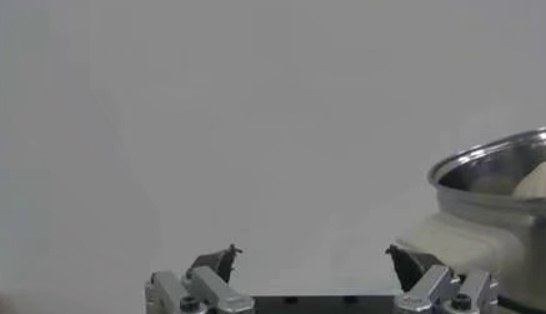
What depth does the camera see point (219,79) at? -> Approximately 61.0 centimeters
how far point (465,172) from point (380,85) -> Approximately 27.1 centimeters
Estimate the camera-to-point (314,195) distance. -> Approximately 63.5 centimeters
